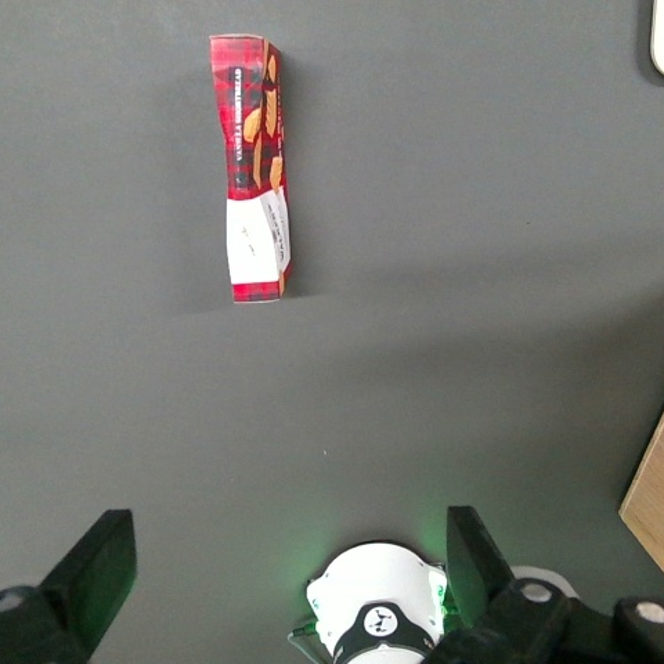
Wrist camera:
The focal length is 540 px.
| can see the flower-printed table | NO. |
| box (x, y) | (252, 166) |
